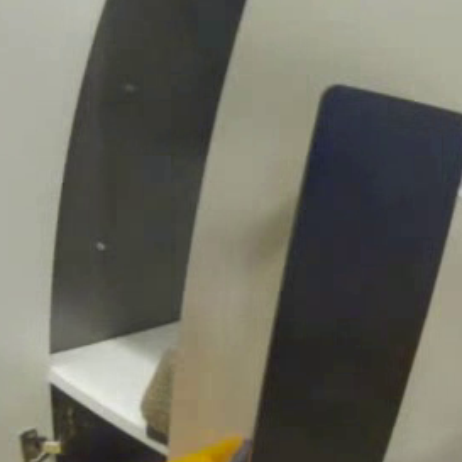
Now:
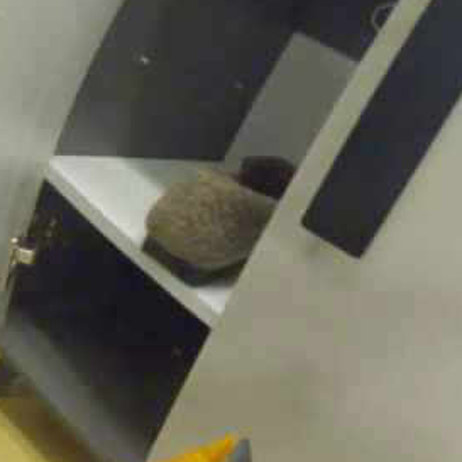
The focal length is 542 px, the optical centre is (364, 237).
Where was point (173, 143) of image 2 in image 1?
[152, 310]
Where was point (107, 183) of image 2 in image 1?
[106, 372]
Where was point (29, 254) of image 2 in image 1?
[56, 445]
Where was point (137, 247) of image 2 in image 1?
[144, 432]
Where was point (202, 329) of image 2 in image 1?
out of view
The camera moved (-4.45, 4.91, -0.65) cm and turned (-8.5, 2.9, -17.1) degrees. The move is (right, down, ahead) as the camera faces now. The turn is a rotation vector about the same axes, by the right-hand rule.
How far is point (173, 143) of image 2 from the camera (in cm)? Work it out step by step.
Match in image 1: (152, 310)
Lens distortion: too large to triangulate
Estimated depth ≈ 55.9 cm
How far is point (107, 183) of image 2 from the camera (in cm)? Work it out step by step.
Match in image 1: (106, 372)
Lens distortion: too large to triangulate
Estimated depth ≈ 43.7 cm
